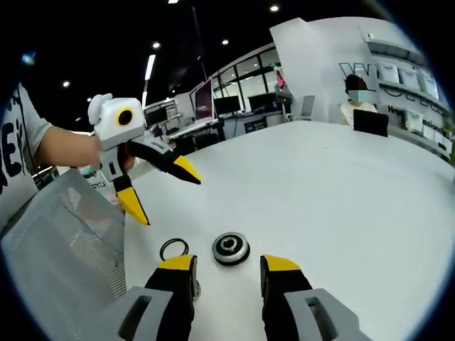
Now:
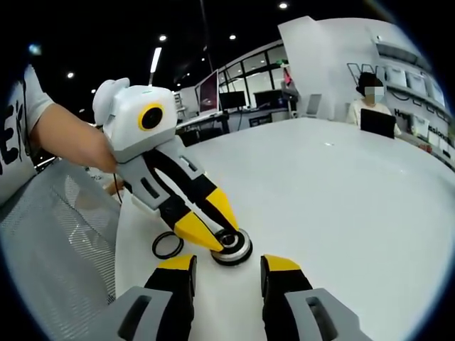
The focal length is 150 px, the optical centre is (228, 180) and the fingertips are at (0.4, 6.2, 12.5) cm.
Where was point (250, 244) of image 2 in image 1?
[248, 246]
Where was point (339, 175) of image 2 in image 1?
[332, 177]
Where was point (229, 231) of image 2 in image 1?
[229, 234]
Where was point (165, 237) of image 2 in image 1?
[171, 243]
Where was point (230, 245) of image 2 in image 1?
[230, 247]
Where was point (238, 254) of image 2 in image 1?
[238, 255]
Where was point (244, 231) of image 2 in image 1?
[241, 235]
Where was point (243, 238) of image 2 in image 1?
[241, 241]
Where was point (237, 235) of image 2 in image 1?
[235, 238]
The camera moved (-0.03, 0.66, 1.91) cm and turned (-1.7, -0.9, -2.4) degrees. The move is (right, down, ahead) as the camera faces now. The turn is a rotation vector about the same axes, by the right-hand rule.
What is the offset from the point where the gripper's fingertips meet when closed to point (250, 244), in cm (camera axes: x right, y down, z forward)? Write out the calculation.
In image 1: (248, 246)
Lens distortion: small
With the camera's turn undone = (248, 246) rotated by (1.7, 0.9, 2.4) degrees = (247, 242)
Disparity in x = 247 − 250 = -3 px, too small to triangulate
Depth by eye ≈ 14.1 cm
Right of the camera ≈ 2.2 cm
Down from the camera ≈ 6.4 cm
From the fingertips = (right, down, depth) − fingertips = (2.2, 6.4, 14.1) − (0.4, 6.2, 12.5) = (1.8, 0.2, 1.6) cm
Would the fingertips close on that exact spot? no
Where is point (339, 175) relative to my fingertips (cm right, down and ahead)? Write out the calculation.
In image 1: (332, 177)
Lens distortion: too large to triangulate
Depth by eye ≈ 23.7 cm
Right of the camera ≈ 21.7 cm
Down from the camera ≈ -1.1 cm
From the fingertips = (right, down, depth) − fingertips = (21.7, -1.1, 23.7) − (0.4, 6.2, 12.5) = (21.3, -7.3, 11.2) cm
Would the fingertips close on that exact spot? no
